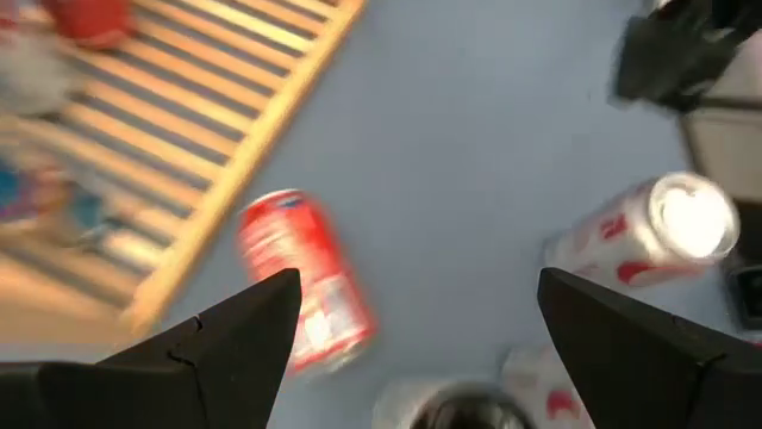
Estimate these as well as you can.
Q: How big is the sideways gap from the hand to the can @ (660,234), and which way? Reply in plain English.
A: Looks like 159 mm to the right.
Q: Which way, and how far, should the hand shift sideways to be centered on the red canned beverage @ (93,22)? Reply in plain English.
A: 252 mm to the left, roughly.
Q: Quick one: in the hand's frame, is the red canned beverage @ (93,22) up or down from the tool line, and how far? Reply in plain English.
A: Approximately 99 mm up.
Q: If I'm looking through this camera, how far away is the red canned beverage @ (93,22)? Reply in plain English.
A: I'd say 314 mm.
